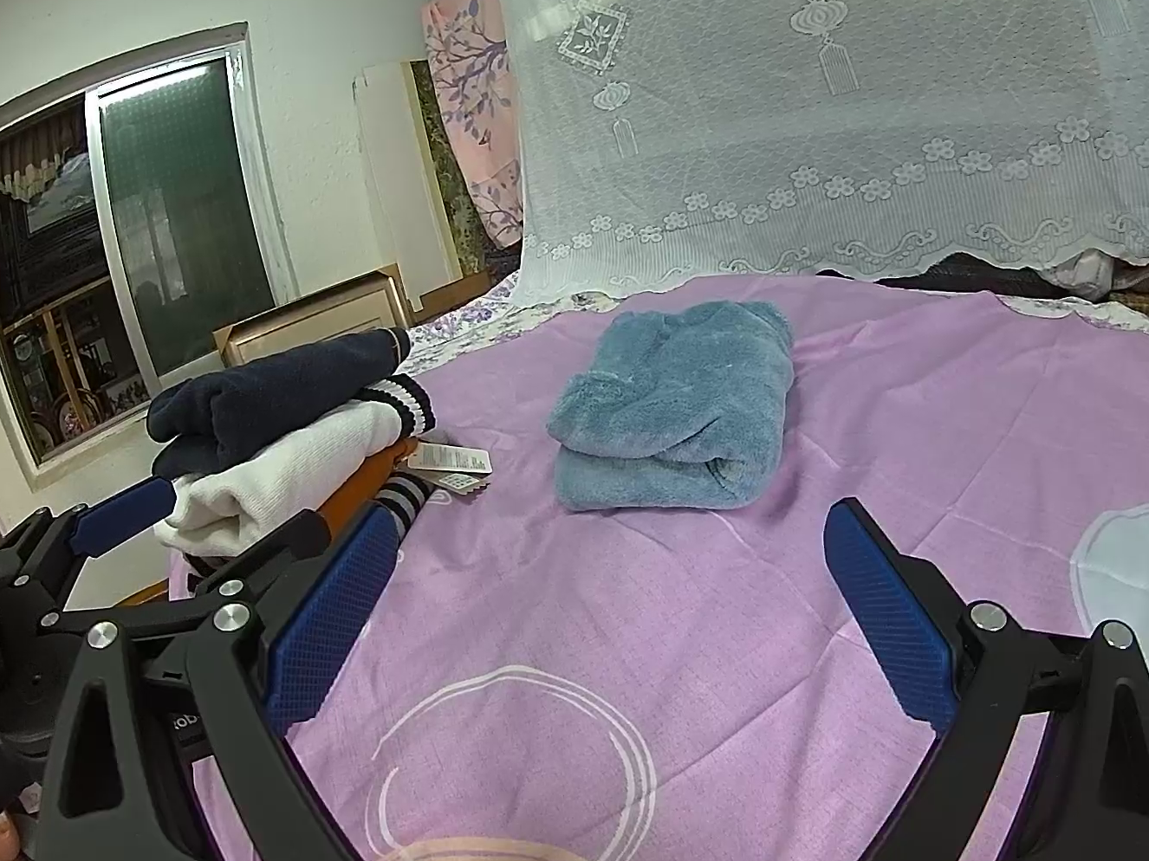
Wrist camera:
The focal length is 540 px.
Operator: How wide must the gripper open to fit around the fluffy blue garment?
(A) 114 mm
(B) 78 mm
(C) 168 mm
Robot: (C) 168 mm
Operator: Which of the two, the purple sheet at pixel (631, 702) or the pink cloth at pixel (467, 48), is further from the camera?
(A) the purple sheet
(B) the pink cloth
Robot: (B) the pink cloth
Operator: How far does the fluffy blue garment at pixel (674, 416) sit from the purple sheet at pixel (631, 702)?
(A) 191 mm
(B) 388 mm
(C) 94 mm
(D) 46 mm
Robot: (A) 191 mm
